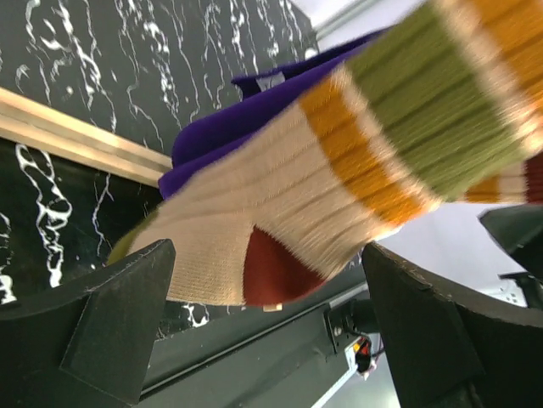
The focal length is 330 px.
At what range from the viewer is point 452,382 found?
77 millimetres

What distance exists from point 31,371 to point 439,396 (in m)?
0.092

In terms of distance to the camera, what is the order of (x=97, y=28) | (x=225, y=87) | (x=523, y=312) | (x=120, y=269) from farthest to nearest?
(x=225, y=87) → (x=97, y=28) → (x=120, y=269) → (x=523, y=312)

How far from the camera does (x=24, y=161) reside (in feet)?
0.899

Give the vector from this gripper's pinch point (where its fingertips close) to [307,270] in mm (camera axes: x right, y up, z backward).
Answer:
(18, -11, -8)

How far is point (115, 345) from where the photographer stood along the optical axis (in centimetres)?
9.5

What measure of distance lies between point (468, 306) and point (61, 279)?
0.297 metres

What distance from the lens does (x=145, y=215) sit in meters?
0.350

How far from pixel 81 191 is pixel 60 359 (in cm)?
27.3

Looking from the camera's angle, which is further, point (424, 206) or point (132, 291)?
point (424, 206)

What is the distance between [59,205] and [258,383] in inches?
11.75

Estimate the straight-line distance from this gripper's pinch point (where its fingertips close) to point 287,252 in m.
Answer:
0.012

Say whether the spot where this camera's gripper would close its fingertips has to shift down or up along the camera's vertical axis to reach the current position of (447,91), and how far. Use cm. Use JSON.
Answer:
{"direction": "up", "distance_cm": 5.8}

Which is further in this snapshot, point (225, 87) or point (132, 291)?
point (225, 87)

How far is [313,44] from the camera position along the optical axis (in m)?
0.905

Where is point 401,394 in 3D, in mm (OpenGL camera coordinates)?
(42, -60, -106)

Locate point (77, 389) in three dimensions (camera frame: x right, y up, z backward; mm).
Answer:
(-46, -43, -77)

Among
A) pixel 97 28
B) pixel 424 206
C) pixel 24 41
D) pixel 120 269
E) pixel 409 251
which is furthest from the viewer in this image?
pixel 409 251

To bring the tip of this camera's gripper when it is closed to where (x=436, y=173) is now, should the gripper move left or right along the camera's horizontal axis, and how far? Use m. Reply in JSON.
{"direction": "right", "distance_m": 0.063}

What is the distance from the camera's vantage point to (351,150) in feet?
0.419

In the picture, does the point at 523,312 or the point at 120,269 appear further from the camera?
the point at 120,269

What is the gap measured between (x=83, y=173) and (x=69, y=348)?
279 millimetres

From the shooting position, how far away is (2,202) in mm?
255

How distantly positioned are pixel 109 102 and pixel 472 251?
2.651 feet

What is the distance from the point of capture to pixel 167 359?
12.86 inches

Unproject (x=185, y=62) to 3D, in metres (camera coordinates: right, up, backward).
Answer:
(-0.125, 0.206, -0.468)

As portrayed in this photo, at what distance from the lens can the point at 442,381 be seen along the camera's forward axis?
0.265ft
